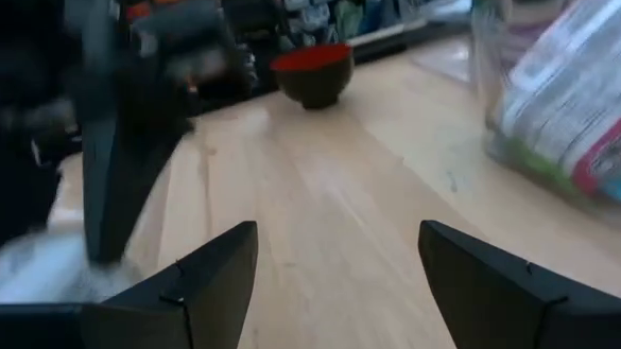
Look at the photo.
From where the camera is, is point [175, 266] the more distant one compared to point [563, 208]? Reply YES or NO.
NO.
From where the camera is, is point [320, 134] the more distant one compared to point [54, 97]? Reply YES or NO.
YES.
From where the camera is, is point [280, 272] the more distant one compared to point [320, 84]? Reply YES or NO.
NO.
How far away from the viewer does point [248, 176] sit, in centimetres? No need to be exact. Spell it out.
Thirty-seven centimetres.
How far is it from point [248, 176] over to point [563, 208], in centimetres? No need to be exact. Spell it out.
Twenty-eight centimetres.
